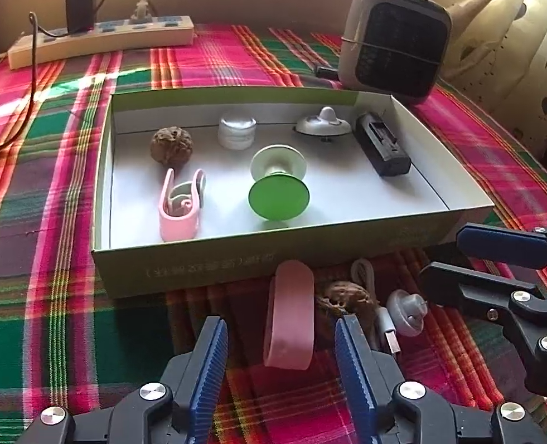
Prompt: What's the depth of the pink clip at pixel (180, 206) in this frame? Round it.
Response: roughly 18cm

Prompt: How far into the scene is the walnut at pixel (171, 145), counting from the camera? Round it.
Response: roughly 20cm

Prompt: For my depth test, please say which of the green spool at pixel (278, 182) and the white jar at pixel (236, 131) is the farther object.
Response: the white jar

Prompt: What's the camera depth reading for the small grey heater at pixel (394, 40)? Round it.
Response: roughly 31cm

Prompt: Find the distance between pixel (535, 62) and the small grey heater at pixel (394, 40). Round it.
Response: roughly 60cm

Prompt: Which is closer: the power strip at pixel (101, 40), the black holder at pixel (383, 143)?
Response: the black holder

Prompt: What's the distance from my viewpoint to pixel (535, 62)? Round it.
Response: roughly 58cm

Prompt: From the camera, how far is pixel (97, 29)? Round it.
Response: roughly 36cm

